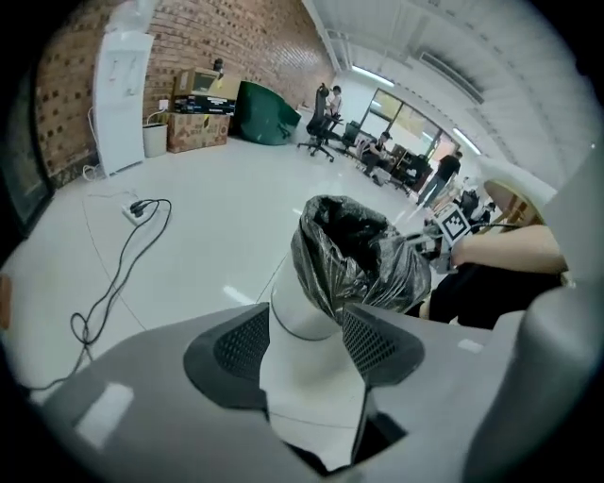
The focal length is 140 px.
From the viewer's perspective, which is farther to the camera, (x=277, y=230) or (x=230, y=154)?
(x=230, y=154)

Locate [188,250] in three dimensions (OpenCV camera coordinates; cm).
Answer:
(-37.7, 4.5, 39.1)

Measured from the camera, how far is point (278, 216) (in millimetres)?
681

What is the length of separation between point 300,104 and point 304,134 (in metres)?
1.332

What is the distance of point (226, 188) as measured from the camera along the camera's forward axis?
27.58 inches

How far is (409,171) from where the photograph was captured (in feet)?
9.705

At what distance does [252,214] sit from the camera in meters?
0.624

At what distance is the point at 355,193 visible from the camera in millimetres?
1414

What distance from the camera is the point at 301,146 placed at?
240.8cm

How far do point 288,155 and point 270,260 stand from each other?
1.575 metres

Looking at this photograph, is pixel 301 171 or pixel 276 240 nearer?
pixel 276 240

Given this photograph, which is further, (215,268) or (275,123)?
(275,123)

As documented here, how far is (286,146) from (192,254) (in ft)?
7.125

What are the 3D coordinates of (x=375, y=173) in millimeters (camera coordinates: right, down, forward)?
(1357, -1213, 2412)

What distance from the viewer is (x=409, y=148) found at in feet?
12.383

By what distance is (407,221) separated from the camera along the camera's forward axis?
1.523m

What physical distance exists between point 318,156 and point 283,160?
3.740 feet

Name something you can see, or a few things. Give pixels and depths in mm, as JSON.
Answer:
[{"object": "bin", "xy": [297, 316], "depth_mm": 298}]
